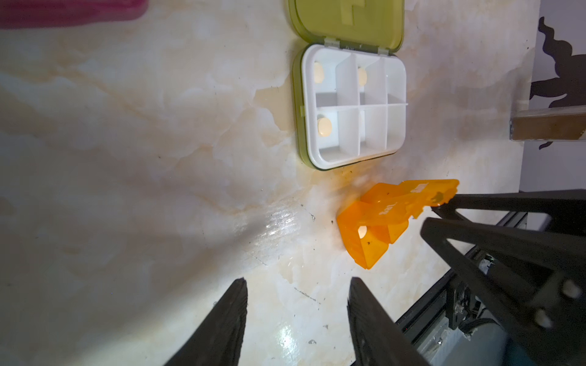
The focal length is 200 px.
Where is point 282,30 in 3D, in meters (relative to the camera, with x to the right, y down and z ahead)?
(-0.007, -0.077, 0.115)

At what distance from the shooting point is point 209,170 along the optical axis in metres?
0.103

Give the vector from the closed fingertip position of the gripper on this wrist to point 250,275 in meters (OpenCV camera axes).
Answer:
(-0.026, 0.004, 0.027)

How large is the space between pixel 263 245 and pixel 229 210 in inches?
1.20

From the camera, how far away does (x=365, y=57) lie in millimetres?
135

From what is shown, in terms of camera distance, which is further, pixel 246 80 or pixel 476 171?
pixel 476 171

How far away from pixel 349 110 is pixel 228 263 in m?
0.112

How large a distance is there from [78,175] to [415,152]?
24.0cm

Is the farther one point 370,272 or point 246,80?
point 370,272

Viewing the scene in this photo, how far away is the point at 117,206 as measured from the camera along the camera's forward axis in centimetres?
8.5

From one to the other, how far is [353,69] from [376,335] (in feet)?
0.411

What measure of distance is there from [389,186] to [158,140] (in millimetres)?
156

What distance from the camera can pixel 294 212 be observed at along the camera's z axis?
0.440ft

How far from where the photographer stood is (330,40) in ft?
0.410

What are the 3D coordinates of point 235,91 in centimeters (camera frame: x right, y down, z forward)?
(-3.0, -4.1, 10.5)

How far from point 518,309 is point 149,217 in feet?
0.649

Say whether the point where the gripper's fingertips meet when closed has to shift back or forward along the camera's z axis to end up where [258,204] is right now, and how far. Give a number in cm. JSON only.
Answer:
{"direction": "forward", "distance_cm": 2.4}

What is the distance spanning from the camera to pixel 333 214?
15.3 centimetres

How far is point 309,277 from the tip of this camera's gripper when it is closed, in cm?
5.6

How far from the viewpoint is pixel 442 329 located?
27.6cm

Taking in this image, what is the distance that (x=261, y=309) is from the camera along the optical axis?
0.422ft

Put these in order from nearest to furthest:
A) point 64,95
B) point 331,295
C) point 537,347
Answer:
1. point 64,95
2. point 537,347
3. point 331,295

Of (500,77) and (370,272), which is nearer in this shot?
(370,272)

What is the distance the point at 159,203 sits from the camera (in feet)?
0.306

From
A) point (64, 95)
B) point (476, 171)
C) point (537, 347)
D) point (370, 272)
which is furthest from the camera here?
point (476, 171)

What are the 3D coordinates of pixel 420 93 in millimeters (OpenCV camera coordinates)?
(122, -76, 198)

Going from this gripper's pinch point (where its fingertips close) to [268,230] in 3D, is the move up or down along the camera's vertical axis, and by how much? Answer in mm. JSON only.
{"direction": "up", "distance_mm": 20}
